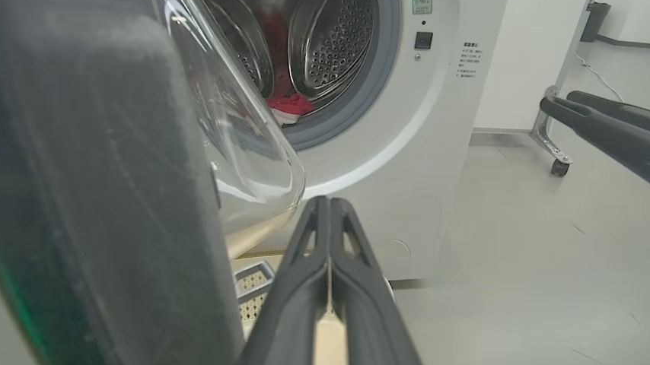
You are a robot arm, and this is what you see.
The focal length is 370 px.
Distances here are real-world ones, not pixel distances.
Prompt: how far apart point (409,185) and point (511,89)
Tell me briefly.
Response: Just about 77.0 centimetres.

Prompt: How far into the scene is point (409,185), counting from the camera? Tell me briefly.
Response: Somewhere near 56.6 centimetres.

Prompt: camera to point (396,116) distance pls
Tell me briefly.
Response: Close to 51.5 centimetres.

